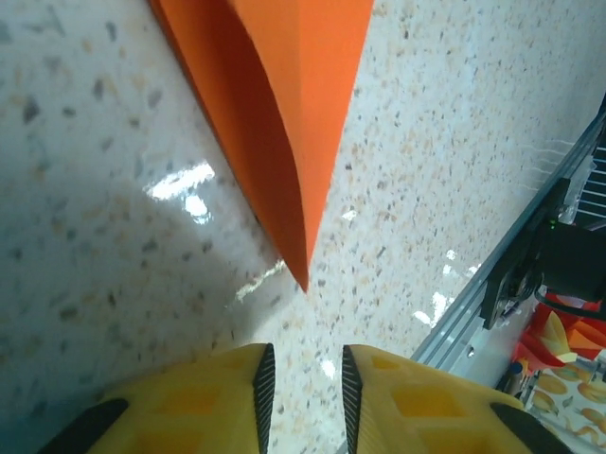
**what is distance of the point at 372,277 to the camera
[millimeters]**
139 mm.

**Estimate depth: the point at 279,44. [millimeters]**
Around 59 mm.

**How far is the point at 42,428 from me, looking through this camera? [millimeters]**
64 mm from the camera.

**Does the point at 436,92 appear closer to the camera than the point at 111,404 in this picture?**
no

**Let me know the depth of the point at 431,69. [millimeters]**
Around 120 mm.

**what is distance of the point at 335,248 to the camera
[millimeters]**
It's 113 mm away.

